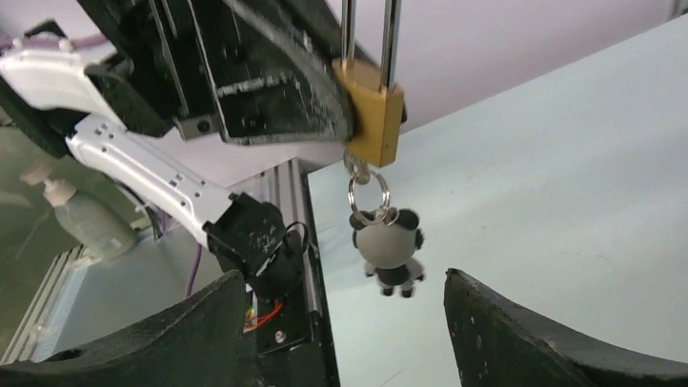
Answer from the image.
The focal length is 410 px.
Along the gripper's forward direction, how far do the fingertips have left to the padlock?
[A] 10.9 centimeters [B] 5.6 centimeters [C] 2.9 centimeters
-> [C] 2.9 centimeters
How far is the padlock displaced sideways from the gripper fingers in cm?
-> 0.9 centimeters to the right
